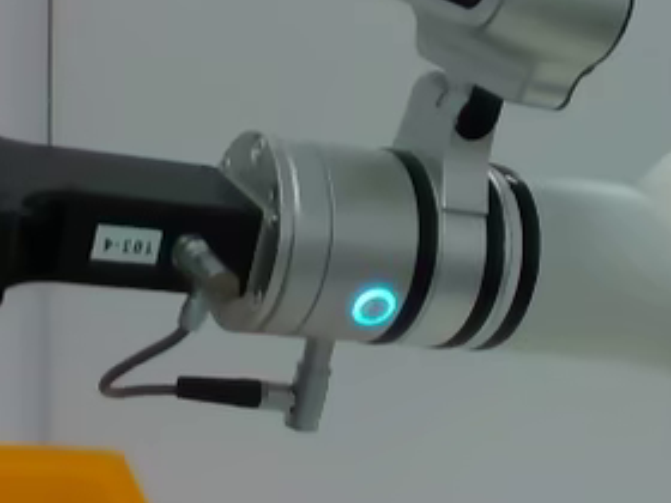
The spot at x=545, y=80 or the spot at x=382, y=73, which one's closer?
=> That would be the spot at x=545, y=80.
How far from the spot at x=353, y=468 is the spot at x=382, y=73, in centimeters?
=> Straight line: 23.6 centimeters.
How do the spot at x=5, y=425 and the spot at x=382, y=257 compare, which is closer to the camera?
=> The spot at x=382, y=257.
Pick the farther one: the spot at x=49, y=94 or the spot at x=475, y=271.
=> I'd go with the spot at x=49, y=94.
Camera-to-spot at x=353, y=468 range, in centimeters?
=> Roughly 87.6 centimeters from the viewpoint.
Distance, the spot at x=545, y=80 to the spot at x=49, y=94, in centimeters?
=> About 51.7 centimeters.
